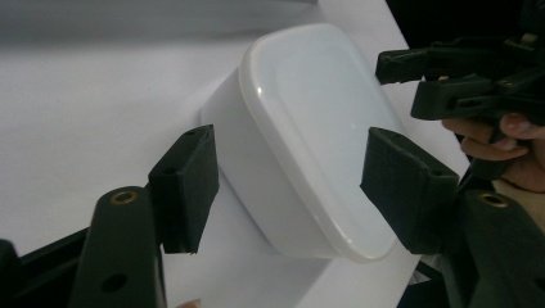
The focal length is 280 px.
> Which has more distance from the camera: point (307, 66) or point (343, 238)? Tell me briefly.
Point (307, 66) lies farther out.
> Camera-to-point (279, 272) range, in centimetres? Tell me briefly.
Roughly 17.4cm.
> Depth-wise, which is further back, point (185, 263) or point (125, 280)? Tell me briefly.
Point (185, 263) is further.
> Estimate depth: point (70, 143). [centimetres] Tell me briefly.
Close to 12.5cm.
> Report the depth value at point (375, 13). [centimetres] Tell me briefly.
Somewhere near 43.4cm.
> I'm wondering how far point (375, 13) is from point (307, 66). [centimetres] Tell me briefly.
Roughly 36.5cm in a straight line.
